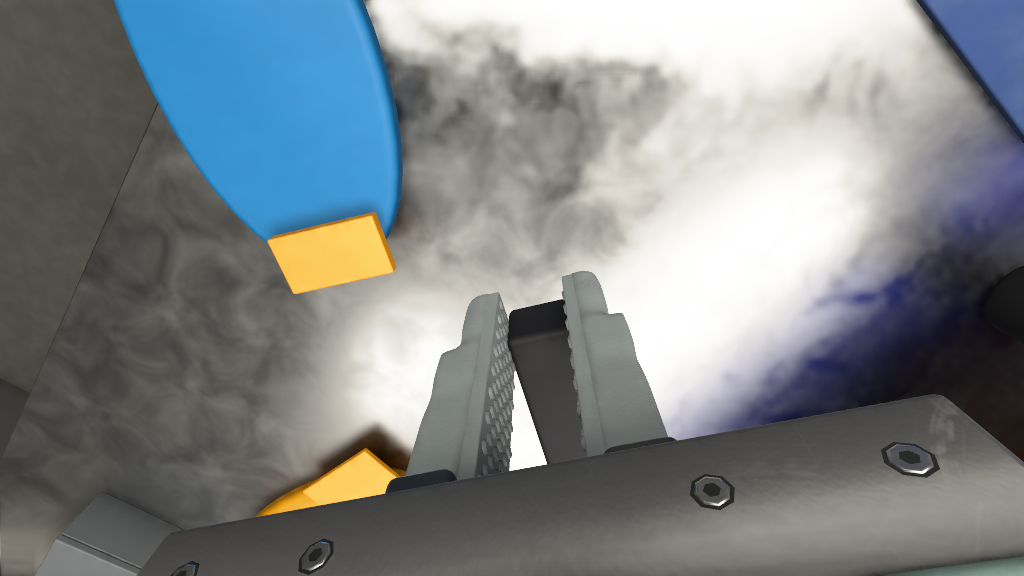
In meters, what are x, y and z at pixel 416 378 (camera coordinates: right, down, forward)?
(-0.096, 0.091, 0.478)

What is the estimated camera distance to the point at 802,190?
0.382 meters

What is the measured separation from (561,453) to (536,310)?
0.049m

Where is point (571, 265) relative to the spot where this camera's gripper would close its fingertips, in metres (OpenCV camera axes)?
(0.044, -0.027, 0.265)

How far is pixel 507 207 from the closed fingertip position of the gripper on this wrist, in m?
0.255

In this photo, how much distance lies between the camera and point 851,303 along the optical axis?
16.74 inches

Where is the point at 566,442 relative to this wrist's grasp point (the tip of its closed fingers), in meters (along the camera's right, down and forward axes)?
(0.010, 0.044, 0.003)

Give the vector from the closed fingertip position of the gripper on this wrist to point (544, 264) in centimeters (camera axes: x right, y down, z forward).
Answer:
(2.0, -2.8, 26.6)

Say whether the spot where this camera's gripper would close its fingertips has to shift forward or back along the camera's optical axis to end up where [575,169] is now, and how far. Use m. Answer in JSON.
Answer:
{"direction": "forward", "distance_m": 0.228}

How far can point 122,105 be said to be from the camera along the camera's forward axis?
113.9 cm

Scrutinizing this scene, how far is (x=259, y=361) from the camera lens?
1.558 ft

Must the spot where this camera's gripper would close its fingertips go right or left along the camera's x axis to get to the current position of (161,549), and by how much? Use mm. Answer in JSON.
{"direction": "left", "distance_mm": 61}

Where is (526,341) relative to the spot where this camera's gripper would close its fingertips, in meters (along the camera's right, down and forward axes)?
(-0.004, 0.009, -0.013)

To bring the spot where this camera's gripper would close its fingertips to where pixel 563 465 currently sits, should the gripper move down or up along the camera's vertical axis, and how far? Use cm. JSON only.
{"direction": "down", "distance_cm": 1.7}

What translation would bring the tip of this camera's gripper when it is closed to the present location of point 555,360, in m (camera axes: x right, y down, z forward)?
(0.005, 0.015, -0.011)

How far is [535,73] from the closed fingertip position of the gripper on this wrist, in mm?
258

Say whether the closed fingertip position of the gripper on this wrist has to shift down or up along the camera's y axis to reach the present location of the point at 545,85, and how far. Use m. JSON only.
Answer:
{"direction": "up", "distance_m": 0.158}

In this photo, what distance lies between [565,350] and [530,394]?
19 mm

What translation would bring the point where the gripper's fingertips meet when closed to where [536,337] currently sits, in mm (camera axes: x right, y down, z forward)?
(-1, 7, -14)

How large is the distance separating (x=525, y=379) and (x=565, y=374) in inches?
0.48
